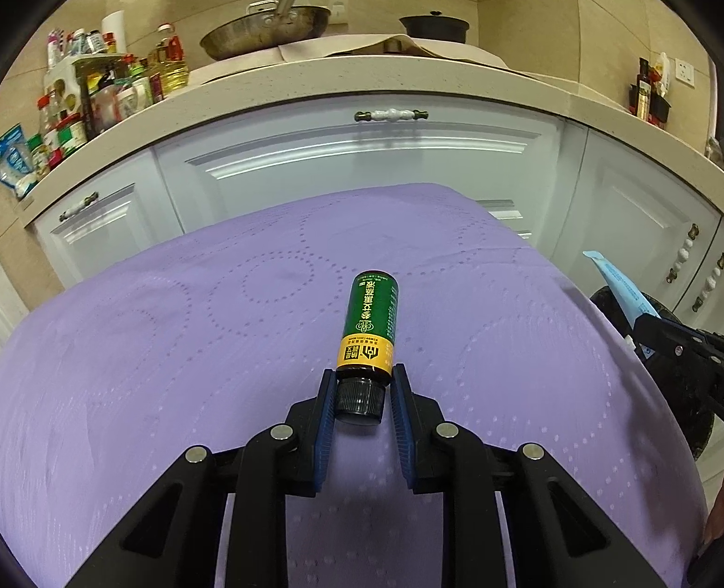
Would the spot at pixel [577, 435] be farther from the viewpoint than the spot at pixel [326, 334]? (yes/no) no
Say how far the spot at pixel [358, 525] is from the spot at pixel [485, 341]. approximately 0.120 m
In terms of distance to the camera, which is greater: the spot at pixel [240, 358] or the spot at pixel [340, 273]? the spot at pixel [340, 273]
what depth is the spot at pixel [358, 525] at approximately 0.091 m
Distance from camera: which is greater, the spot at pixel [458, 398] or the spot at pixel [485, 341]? the spot at pixel [485, 341]
